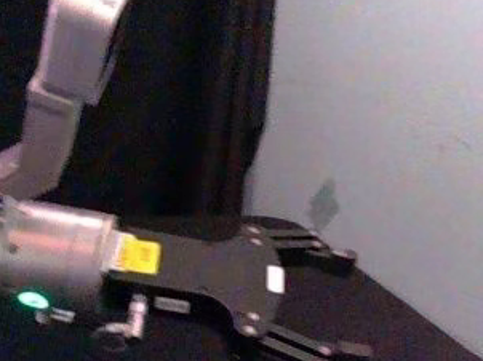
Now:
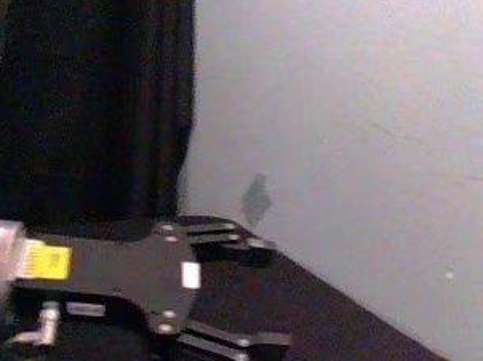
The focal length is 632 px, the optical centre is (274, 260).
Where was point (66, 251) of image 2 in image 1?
[156, 247]
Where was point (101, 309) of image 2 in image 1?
[186, 305]
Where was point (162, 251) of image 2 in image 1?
[248, 253]
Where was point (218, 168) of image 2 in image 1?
[287, 171]
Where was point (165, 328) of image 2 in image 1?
[249, 329]
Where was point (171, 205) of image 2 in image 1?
[237, 205]
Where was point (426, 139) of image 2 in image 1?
out of view
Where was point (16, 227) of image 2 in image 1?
[111, 220]
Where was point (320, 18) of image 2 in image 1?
[405, 28]
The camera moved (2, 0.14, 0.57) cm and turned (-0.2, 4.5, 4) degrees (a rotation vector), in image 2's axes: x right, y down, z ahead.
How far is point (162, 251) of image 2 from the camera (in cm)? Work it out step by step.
Match in image 1: (248, 253)
Lens distortion: small
Without the rotation = (248, 253) rotated by (0.2, -4.5, -4) degrees = (198, 254)
Disparity in x = 198 − 162 = 36 px
Pixels from centre = 198 − 274 = -76 px
Depth = (focal length × move right − pixels from centre × move ahead) / disparity = (632 × 2 − (-76) × 0.57) / 36 = (1264 − (-43.32)) / 36 = 1307.32 / 36 = 36.3 cm
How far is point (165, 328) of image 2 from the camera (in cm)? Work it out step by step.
Match in image 1: (249, 329)
Lens distortion: small
Without the rotation = (249, 329) rotated by (0.2, -4.5, -4) degrees = (204, 330)
Disparity in x = 204 − 165 = 39 px
Pixels from centre = 204 − 274 = -70 px
Depth = (focal length × move right − pixels from centre × move ahead) / disparity = (632 × 2 − (-70) × 0.57) / 39 = (1264 − (-39.9)) / 39 = 1303.9 / 39 = 33.4 cm
